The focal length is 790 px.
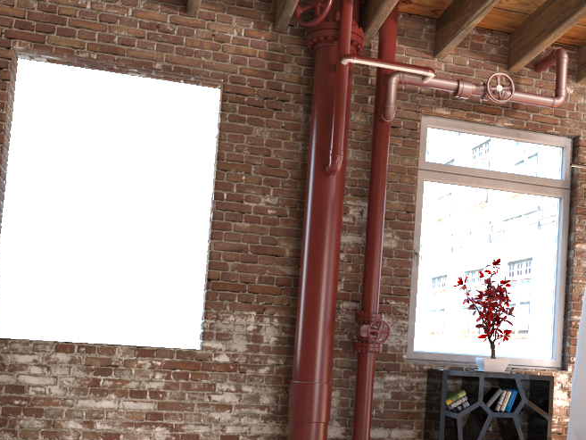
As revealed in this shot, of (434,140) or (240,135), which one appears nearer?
(240,135)

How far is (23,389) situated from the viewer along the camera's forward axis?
4.95 meters

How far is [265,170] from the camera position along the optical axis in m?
5.43

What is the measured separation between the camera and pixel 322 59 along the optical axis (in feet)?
17.5

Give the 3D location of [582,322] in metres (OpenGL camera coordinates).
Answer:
(1.65, -0.58, -4.31)

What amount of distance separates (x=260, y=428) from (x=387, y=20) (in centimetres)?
289

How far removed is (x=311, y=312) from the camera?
5.05m

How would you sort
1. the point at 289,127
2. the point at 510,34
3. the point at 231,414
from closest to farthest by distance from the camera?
the point at 231,414 → the point at 289,127 → the point at 510,34

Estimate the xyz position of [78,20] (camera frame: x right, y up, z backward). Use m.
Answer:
(-1.36, 1.26, -5.34)

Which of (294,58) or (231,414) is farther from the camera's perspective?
(294,58)

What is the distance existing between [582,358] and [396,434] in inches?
62.3

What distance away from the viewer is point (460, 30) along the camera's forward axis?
533 centimetres

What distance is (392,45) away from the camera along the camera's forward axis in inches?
215

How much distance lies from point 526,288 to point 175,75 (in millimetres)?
2942

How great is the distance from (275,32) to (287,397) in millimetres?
2490

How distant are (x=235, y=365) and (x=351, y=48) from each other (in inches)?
87.9

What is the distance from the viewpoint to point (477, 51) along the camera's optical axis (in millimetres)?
5860

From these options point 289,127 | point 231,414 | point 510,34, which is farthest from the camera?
point 510,34

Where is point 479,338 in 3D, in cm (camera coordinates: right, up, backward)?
(137, -87, -565)

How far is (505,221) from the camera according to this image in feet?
19.1

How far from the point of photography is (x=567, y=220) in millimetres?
5893

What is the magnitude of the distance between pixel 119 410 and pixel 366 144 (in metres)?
2.43
